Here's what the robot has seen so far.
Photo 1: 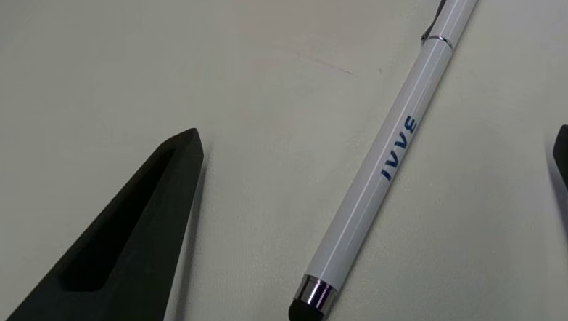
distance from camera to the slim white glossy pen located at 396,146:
5 inches
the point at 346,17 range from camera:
6 inches
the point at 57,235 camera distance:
5 inches
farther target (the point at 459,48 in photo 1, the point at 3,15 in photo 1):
the point at 3,15 in photo 1
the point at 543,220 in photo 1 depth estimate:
5 inches
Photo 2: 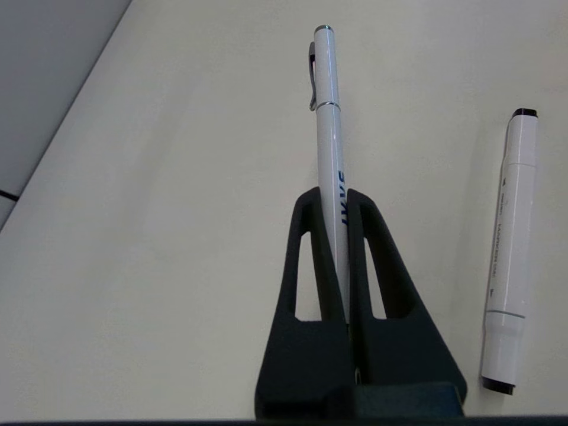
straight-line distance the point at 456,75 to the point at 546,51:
2 inches
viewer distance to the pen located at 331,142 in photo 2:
5 inches
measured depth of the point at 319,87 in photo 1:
6 inches
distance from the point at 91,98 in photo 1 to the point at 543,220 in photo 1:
5 inches
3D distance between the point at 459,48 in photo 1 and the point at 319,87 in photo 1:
2 inches
